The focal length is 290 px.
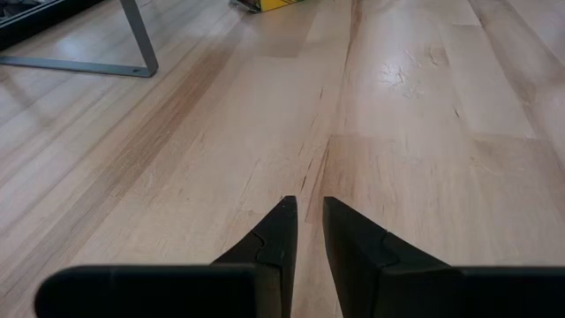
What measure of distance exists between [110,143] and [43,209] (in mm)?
58

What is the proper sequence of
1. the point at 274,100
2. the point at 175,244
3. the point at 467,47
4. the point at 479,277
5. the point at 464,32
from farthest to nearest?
the point at 464,32
the point at 467,47
the point at 274,100
the point at 175,244
the point at 479,277

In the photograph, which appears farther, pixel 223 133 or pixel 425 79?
pixel 425 79

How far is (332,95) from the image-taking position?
232 mm

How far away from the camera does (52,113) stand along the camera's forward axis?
9.24 inches

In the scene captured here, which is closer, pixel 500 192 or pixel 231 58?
pixel 500 192

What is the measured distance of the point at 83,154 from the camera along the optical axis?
0.653 ft

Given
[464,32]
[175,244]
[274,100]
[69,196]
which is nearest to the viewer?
[175,244]

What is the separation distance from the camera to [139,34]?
0.793 feet

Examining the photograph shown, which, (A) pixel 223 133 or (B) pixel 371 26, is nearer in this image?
(A) pixel 223 133

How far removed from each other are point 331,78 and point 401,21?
0.151 metres

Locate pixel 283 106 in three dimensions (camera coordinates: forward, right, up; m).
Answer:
(0.225, -0.001, 0.043)

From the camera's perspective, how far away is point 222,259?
2.49 inches

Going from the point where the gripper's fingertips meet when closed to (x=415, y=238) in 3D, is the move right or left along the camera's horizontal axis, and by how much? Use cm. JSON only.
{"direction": "right", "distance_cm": 5.7}

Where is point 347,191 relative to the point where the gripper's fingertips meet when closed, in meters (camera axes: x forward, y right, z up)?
(0.058, 0.027, 0.002)

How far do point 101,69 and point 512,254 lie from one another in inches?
13.86

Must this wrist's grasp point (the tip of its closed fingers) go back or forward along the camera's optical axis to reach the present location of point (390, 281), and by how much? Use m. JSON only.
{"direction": "back", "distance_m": 0.057}

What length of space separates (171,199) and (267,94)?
4.54 inches

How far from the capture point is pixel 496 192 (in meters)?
0.161

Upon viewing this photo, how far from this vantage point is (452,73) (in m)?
0.247

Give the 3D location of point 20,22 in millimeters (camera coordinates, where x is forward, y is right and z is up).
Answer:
(341, -317, 167)

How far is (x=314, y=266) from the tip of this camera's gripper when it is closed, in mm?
43

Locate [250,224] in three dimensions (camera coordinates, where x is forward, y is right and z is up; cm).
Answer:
(15.7, -1.9, -3.5)

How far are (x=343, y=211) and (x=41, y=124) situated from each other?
255 millimetres

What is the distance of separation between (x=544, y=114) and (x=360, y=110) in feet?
0.426

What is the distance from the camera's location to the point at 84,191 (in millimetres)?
177

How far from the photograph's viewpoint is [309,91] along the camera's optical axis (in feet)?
0.780
